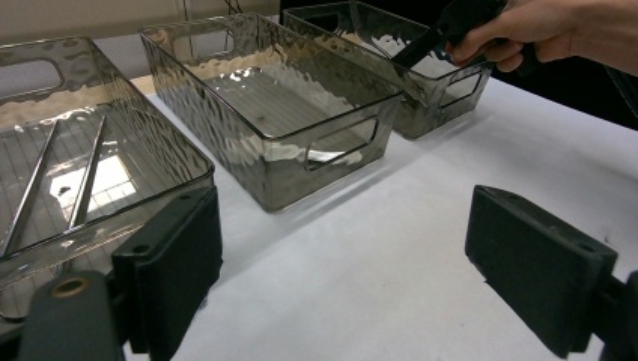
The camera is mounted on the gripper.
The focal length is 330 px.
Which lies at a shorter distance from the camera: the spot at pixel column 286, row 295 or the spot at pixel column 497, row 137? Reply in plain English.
Of the spot at pixel column 286, row 295 and the spot at pixel column 497, row 137, the one in front from the camera's view is the spot at pixel column 286, row 295.
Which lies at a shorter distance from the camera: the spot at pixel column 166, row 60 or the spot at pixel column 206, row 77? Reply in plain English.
Of the spot at pixel column 166, row 60 and the spot at pixel column 206, row 77, the one in front from the camera's view is the spot at pixel column 166, row 60.
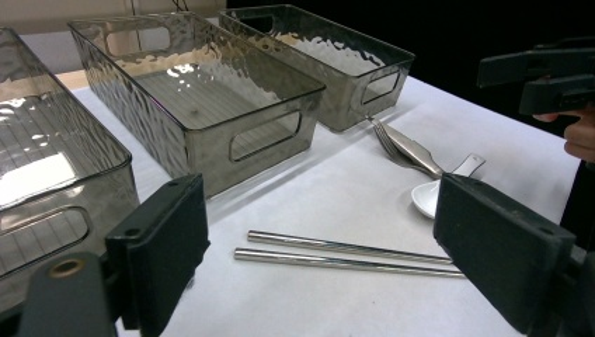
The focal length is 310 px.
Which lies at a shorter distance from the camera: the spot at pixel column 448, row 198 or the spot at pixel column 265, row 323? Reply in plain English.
Of the spot at pixel column 448, row 198 and the spot at pixel column 265, row 323, the one in front from the camera's view is the spot at pixel column 448, row 198.
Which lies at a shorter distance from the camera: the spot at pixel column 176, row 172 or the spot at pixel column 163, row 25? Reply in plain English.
Of the spot at pixel column 176, row 172 and the spot at pixel column 163, row 25, the one in front from the camera's view is the spot at pixel column 176, row 172.
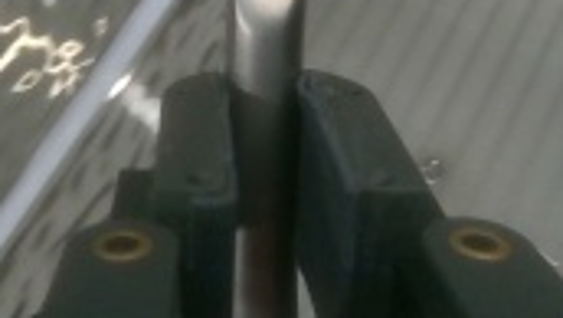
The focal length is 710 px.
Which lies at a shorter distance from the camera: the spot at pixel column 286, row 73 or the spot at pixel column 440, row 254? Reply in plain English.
Of the spot at pixel column 286, row 73 and the spot at pixel column 440, row 254, the one in front from the camera's view is the spot at pixel column 440, row 254.
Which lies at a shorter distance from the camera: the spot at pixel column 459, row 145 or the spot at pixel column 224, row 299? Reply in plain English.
Of the spot at pixel column 459, row 145 and the spot at pixel column 224, row 299, the one in front from the camera's view is the spot at pixel column 224, row 299.
